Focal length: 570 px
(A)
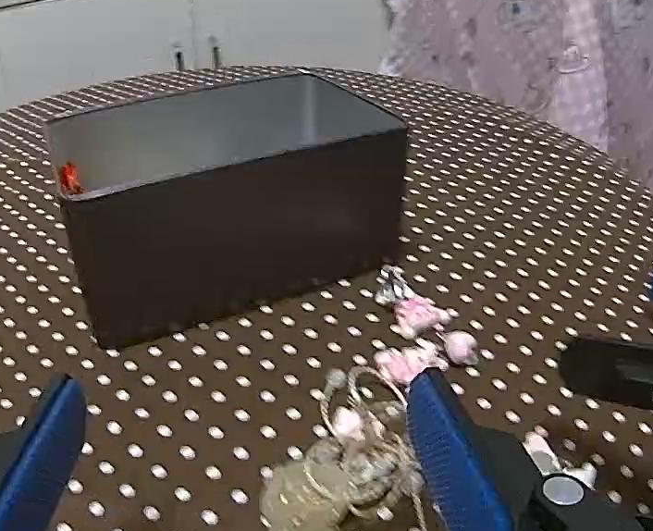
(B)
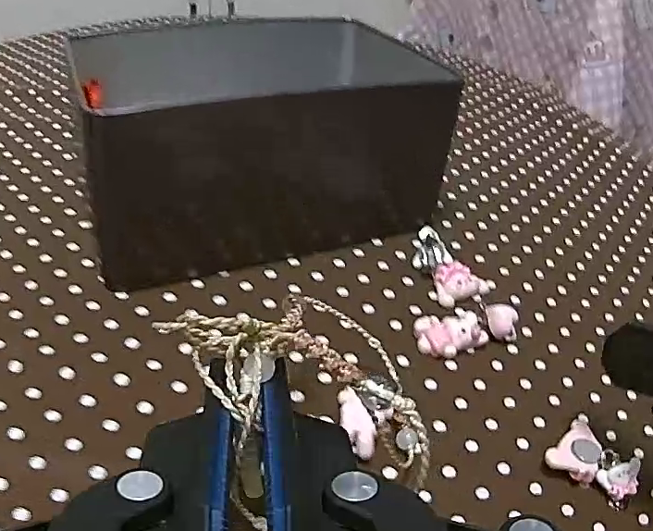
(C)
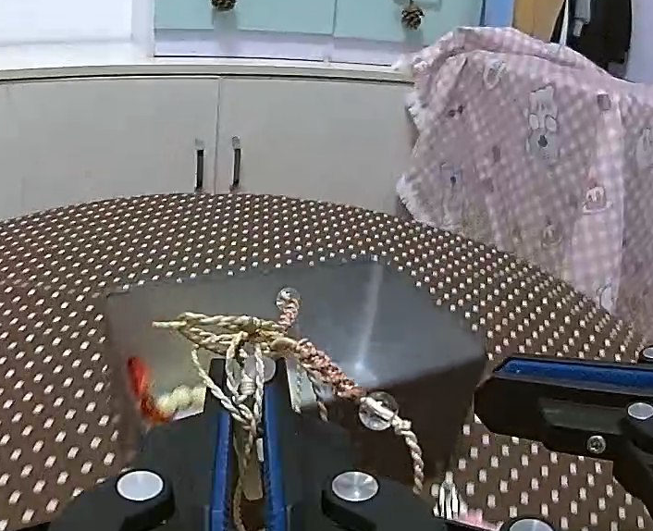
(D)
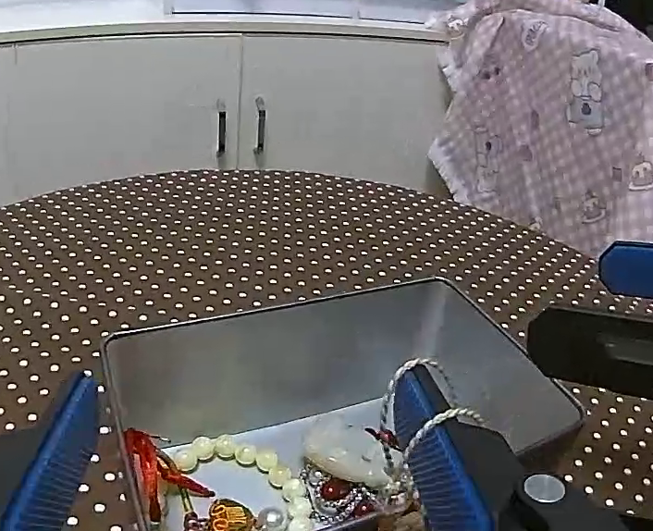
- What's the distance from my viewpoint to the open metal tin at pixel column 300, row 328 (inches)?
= 8.4
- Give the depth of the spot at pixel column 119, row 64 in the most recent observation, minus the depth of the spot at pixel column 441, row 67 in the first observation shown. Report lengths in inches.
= -10.5
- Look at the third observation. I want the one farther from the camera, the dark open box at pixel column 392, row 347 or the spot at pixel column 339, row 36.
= spot at pixel column 339, row 36
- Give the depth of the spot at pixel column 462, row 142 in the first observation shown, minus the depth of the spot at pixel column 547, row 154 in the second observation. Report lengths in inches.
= 2.4
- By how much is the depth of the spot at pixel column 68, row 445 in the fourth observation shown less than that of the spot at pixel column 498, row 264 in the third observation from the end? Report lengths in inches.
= 5.4
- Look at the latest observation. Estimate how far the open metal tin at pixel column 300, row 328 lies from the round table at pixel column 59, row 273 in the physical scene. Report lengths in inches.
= 7.1
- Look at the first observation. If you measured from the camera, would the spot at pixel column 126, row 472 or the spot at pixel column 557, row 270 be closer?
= spot at pixel column 126, row 472
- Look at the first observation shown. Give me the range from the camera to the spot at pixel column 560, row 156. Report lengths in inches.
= 14.5
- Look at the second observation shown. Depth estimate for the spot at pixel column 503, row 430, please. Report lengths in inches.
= 6.4
